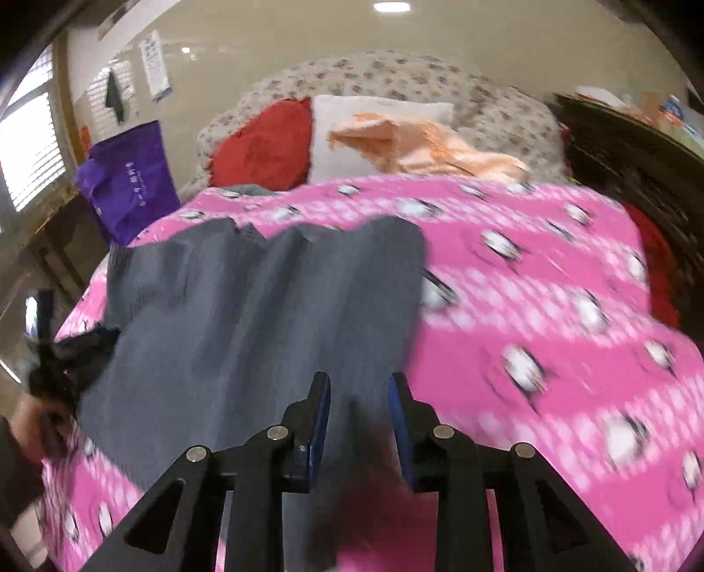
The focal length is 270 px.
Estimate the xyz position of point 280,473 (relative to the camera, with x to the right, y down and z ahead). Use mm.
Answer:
(-20, 45, 64)

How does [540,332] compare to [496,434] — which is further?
[540,332]

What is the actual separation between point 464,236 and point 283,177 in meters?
0.63

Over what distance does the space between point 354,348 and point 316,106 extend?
31.00 inches

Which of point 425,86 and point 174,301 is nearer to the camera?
point 174,301

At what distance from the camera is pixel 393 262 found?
239mm

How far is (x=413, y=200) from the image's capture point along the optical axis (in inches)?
13.24

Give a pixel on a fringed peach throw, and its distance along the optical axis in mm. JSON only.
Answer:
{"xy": [418, 145], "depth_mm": 525}

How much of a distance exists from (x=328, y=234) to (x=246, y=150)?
2.193ft

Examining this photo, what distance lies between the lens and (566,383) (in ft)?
0.58

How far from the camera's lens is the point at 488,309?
0.22 m

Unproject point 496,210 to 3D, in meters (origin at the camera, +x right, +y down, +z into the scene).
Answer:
(0.187, -0.133, 0.302)

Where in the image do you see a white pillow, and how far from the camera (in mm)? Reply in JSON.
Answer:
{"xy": [330, 163], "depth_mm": 644}

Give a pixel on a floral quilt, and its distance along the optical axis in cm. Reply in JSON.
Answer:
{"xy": [396, 79], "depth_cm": 59.5}

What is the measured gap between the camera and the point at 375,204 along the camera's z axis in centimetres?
34.2

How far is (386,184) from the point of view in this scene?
0.39 metres

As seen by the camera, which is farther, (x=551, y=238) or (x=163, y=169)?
(x=163, y=169)

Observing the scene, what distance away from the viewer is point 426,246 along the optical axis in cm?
26.7

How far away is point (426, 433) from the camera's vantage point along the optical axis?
7.6cm

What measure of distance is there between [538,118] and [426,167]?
51.2 centimetres
